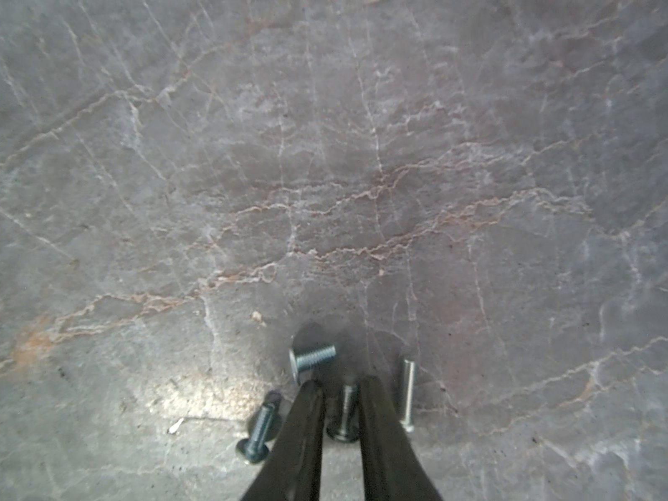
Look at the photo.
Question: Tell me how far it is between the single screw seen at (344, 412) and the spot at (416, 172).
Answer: 2.9 inches

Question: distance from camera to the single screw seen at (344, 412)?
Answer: 3.2 inches

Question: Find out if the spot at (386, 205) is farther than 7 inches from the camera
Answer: no

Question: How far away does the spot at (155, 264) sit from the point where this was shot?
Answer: 3.8 inches

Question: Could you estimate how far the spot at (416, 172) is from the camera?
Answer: 3.7 inches

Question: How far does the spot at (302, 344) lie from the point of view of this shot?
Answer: 3.9 inches

